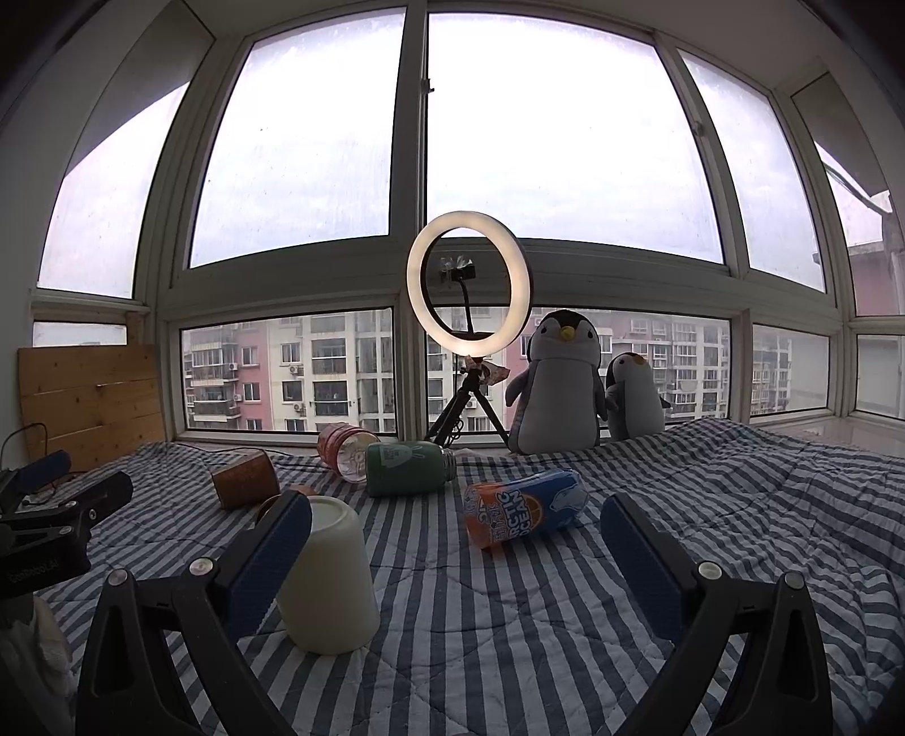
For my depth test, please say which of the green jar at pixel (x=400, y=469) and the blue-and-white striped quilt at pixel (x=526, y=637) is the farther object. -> green jar
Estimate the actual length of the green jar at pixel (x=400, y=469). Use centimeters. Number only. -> 12.6
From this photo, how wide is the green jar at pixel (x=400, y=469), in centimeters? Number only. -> 7.3
